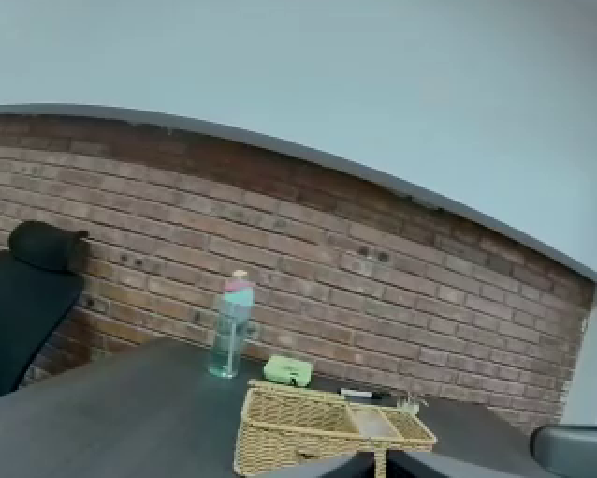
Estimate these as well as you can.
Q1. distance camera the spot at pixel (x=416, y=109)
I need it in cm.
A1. 89.3 centimetres

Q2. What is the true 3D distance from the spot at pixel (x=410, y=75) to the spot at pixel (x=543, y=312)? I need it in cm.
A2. 108.0 centimetres

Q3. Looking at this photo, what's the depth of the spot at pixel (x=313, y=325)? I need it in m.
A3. 0.922 metres

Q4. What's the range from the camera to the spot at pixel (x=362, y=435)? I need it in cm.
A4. 33.6 centimetres

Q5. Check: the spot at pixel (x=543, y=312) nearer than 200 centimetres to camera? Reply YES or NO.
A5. YES

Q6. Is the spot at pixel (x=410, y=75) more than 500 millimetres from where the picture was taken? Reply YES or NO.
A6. YES

